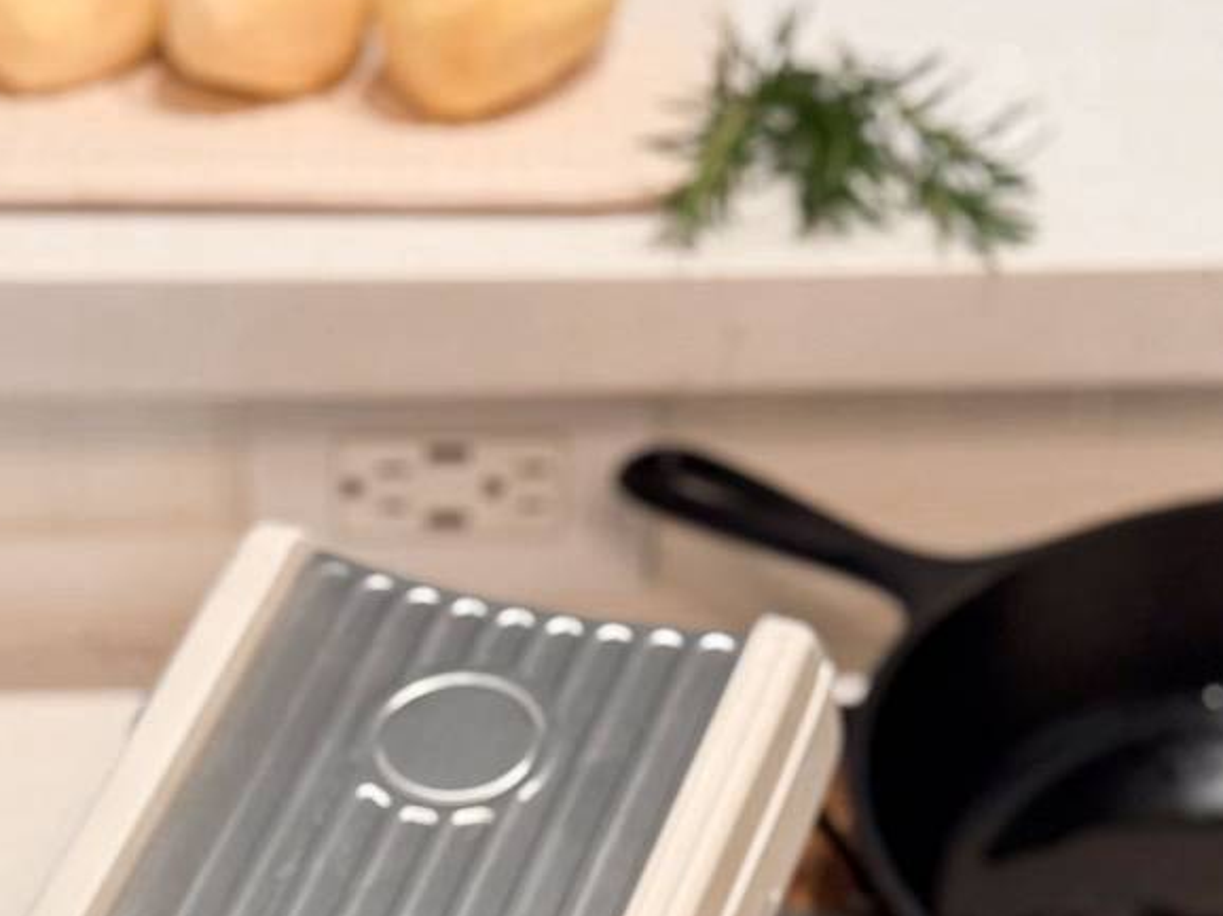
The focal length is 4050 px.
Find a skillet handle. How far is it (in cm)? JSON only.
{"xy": [790, 527], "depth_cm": 95.8}
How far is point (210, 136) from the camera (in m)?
0.997
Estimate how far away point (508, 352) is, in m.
0.983
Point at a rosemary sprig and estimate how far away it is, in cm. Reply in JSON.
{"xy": [845, 147], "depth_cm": 98.5}
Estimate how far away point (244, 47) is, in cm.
98.5
